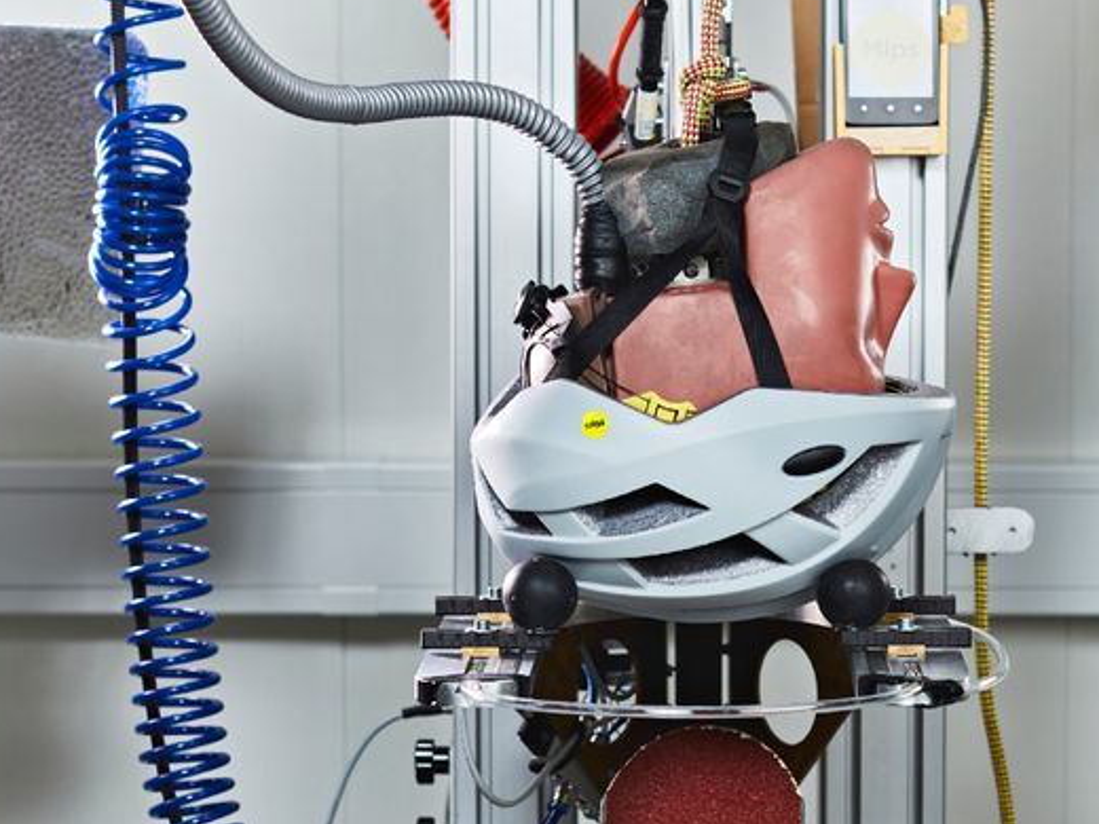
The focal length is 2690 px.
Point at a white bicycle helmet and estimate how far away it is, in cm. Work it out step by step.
Position in the image: (709, 489)
Edge pixels: (480, 501), (935, 478)
Apparent size = √((935 − 480)² + (501 − 478)²) = 456 px
Physical size ≈ 25.4 cm
Distance from the camera = focal length × physical size ÷ apparent size = 2690 × 25.4 ÷ 456 = 149.8 cm
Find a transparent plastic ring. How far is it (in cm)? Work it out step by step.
Position in the image: (738, 713)
Edge pixels: (451, 700), (1009, 675)
Apparent size = √((1009 − 451)² + (700 − 675)²) = 559 px
Physical size ≈ 32.2 cm
Distance from the camera = focal length × physical size ÷ apparent size = 2690 × 32.2 ÷ 559 = 155.0 cm
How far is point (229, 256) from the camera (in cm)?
235.9
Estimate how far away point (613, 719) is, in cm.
166.2
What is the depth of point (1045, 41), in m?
2.354
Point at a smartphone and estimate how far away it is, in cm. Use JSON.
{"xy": [888, 30], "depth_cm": 180.4}
